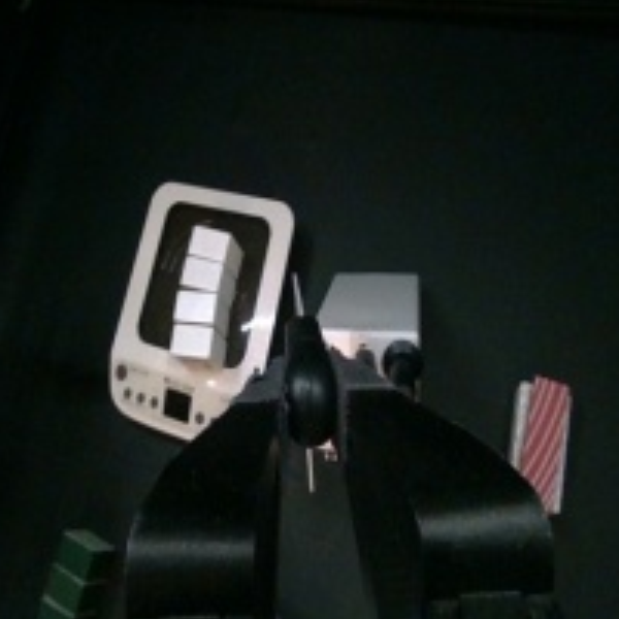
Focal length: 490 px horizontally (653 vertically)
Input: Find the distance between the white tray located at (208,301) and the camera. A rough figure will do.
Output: Somewhere near 43 cm.
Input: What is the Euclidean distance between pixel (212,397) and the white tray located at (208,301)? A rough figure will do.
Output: About 7 cm apart.
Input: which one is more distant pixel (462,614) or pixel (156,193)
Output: Pixel (156,193).
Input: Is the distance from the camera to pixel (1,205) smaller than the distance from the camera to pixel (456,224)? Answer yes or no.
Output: no
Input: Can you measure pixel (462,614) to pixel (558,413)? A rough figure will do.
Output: About 35 cm apart.
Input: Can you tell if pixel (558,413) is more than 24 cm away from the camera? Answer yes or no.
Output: yes
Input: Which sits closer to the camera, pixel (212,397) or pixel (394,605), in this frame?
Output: Closer: pixel (394,605)
